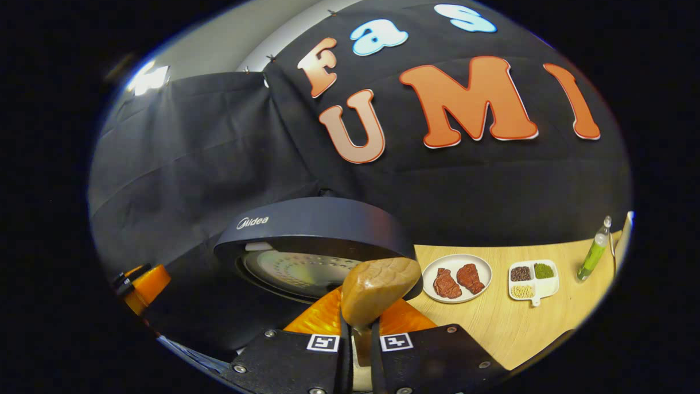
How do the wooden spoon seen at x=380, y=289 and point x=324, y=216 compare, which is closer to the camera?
The wooden spoon seen at x=380, y=289
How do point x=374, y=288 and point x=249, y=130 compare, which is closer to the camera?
Point x=374, y=288
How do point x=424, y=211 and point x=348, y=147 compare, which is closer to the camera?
Point x=424, y=211
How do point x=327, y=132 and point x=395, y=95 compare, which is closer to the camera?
Point x=395, y=95
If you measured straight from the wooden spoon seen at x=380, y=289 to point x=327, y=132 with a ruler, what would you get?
Roughly 33.0 inches
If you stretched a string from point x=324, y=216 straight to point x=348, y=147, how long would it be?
Roughly 27.4 inches
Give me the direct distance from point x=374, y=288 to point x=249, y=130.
Roughly 44.7 inches
